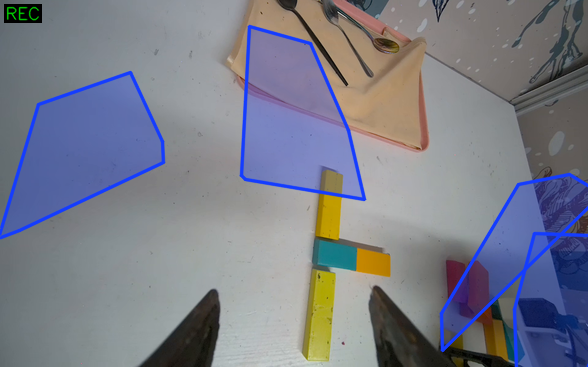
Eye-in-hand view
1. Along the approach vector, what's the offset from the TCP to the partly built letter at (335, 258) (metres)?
About 0.134 m
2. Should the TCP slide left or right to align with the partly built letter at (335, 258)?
Right
